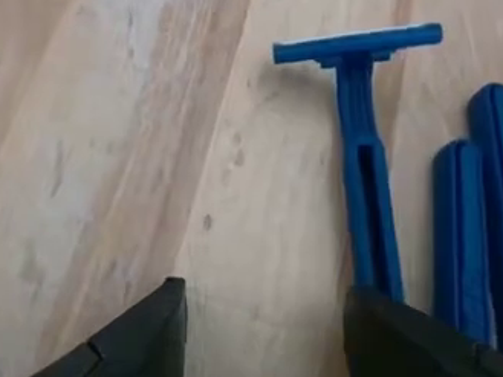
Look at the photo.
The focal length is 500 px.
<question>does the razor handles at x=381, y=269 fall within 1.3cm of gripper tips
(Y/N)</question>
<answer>N</answer>
